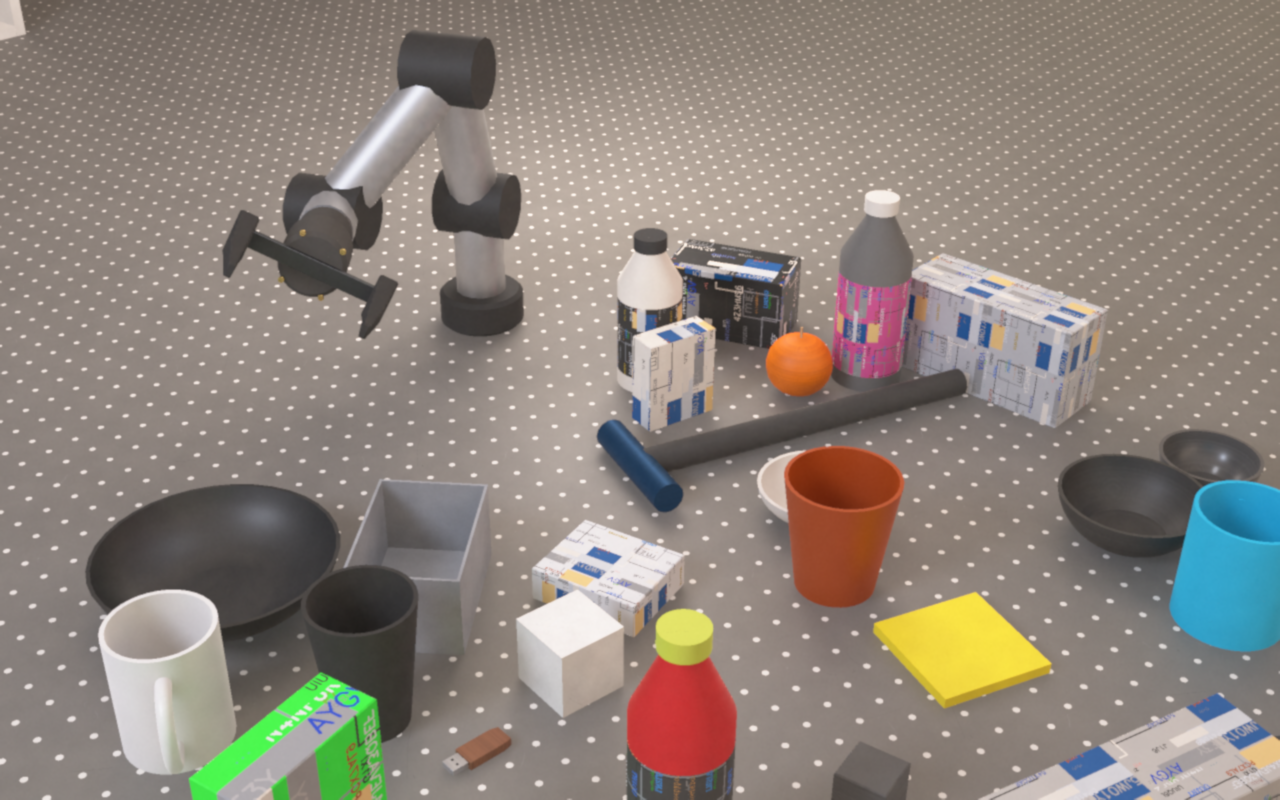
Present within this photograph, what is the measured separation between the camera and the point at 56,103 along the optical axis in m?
2.03

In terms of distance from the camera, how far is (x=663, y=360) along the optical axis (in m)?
1.29

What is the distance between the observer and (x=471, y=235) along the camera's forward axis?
142.8 centimetres

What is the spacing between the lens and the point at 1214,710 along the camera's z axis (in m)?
0.86

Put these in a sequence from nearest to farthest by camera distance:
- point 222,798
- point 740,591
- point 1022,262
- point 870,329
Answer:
point 222,798, point 740,591, point 870,329, point 1022,262

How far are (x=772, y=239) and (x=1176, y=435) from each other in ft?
1.81

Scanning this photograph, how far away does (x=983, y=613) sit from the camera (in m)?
1.09

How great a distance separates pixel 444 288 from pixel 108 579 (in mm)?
499

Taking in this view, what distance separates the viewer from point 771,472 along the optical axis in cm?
122.6

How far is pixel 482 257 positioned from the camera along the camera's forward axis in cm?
143.9

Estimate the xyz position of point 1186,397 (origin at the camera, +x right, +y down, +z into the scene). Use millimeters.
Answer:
(501, -2, 1377)

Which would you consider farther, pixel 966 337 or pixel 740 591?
pixel 966 337

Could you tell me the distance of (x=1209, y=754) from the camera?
2.729 feet

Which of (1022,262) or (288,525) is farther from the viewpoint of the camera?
(1022,262)

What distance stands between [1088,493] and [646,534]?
35.9 centimetres

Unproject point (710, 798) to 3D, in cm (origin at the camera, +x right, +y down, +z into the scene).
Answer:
(3.8, 21.6, 81.4)

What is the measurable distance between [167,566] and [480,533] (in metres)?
0.24
